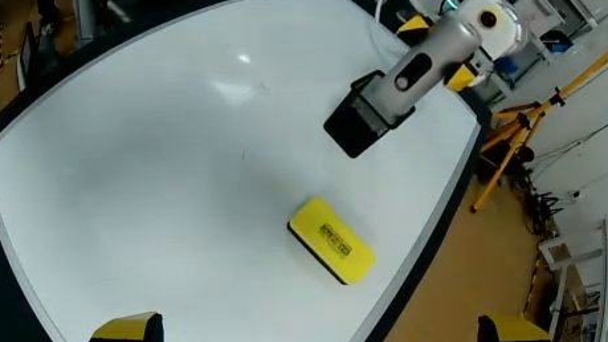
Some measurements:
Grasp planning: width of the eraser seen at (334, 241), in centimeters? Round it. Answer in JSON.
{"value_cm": 5}
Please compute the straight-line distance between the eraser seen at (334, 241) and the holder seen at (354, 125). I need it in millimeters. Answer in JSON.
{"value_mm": 160}
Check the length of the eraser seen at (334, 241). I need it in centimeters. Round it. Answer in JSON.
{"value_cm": 11}
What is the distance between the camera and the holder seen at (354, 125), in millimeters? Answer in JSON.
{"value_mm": 370}
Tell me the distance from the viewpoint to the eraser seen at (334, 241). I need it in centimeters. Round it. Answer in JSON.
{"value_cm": 32}
